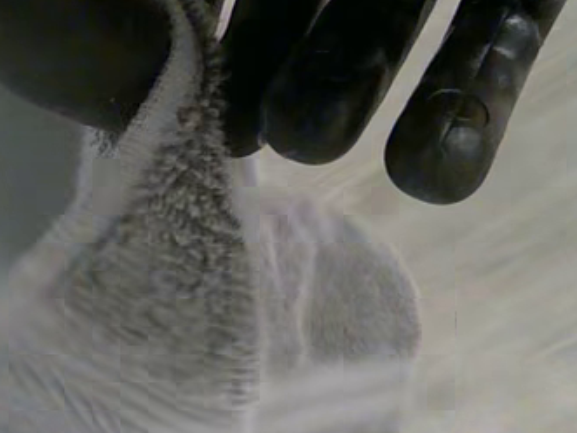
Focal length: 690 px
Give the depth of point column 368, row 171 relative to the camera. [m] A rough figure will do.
Around 0.65 m.
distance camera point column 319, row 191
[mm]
Around 675 mm.
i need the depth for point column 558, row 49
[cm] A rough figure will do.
Around 59 cm.
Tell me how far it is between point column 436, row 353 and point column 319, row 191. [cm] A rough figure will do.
Around 19 cm.
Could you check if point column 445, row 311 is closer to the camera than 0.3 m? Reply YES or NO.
NO.
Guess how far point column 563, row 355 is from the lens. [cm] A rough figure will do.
Around 56 cm.
